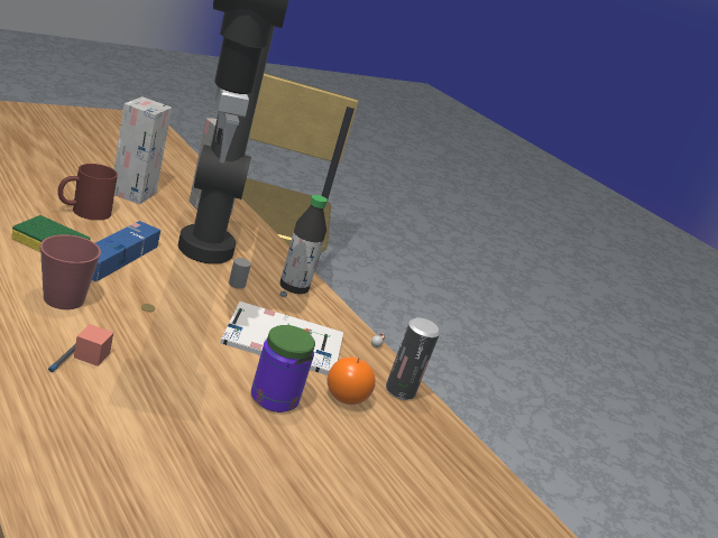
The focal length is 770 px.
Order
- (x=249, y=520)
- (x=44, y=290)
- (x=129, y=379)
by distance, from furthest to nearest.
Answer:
(x=44, y=290) → (x=129, y=379) → (x=249, y=520)

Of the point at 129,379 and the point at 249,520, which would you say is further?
the point at 129,379

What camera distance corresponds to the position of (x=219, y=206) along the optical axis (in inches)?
57.81

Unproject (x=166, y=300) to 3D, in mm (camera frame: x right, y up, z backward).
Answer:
(-335, -56, -1342)

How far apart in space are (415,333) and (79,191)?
0.738 meters

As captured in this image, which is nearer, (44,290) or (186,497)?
(186,497)

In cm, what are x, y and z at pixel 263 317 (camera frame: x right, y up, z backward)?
(-17.0, -8.6, -136.5)

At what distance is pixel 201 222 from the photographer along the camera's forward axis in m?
1.487

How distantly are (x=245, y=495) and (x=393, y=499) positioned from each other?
0.685ft

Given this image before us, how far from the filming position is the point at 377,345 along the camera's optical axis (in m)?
1.397

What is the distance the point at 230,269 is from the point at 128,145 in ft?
1.161

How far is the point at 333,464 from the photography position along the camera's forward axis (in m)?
1.094

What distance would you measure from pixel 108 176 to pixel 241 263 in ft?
1.175

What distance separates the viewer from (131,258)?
1.417 metres

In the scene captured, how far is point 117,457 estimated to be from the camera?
986 millimetres

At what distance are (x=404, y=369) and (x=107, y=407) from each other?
18.26 inches

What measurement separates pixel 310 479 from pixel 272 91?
73.48 inches

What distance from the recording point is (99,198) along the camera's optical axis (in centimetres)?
150.5

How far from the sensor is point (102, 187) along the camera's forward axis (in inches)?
58.92

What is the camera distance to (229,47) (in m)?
1.011

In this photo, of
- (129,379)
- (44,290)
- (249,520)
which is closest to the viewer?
(249,520)

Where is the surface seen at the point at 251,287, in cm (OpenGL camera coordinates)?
(-20.4, -3.5, -146.8)
